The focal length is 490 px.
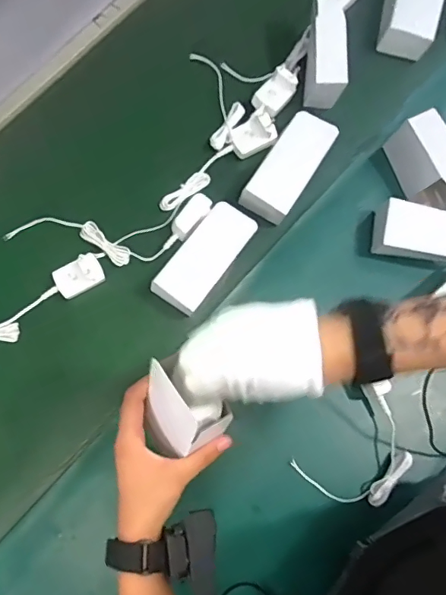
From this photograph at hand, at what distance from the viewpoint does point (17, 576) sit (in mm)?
551

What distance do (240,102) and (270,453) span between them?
1.594ft

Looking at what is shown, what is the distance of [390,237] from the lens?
662mm

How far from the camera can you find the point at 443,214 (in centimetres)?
67.8

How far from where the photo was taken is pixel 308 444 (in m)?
0.617

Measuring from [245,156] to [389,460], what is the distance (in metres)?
0.447

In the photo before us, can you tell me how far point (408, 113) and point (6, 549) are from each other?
0.864 meters

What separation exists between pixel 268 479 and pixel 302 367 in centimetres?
32.7

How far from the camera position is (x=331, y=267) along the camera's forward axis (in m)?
0.700

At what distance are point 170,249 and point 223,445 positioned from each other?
31.0 centimetres

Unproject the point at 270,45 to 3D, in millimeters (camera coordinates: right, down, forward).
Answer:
(66, -374, 776)

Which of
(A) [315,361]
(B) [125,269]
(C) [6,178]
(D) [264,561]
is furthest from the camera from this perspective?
(C) [6,178]

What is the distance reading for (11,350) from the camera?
595 millimetres

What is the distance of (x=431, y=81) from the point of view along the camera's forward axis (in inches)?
32.73

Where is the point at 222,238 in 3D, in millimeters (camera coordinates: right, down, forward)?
(-4, -74, 638)

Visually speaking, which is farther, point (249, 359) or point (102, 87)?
point (102, 87)

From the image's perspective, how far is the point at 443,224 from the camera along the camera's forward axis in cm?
67.7

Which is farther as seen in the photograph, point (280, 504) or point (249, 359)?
point (280, 504)

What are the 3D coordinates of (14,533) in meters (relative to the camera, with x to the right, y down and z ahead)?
(-0.258, 0.292, 0.555)

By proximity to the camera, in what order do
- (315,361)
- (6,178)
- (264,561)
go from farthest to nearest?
(6,178), (264,561), (315,361)

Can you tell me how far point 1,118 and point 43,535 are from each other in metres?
0.596

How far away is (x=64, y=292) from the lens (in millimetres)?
614
